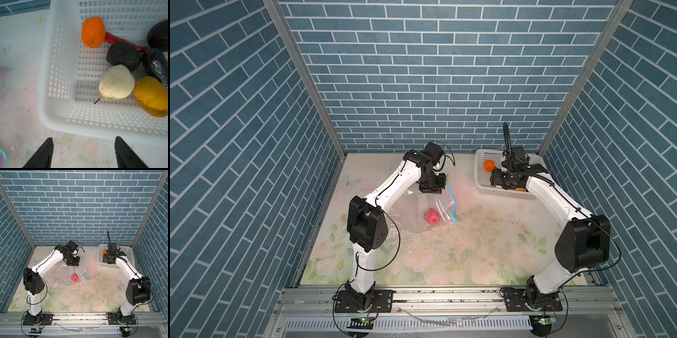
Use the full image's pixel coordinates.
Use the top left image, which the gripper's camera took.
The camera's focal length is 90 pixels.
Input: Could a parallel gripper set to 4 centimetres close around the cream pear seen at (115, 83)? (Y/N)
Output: N
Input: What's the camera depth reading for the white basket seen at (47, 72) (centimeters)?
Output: Around 17.4 centimetres
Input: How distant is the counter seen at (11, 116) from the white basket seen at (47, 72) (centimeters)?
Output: Around 21.0 centimetres
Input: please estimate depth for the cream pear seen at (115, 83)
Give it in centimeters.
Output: Around 18.9 centimetres
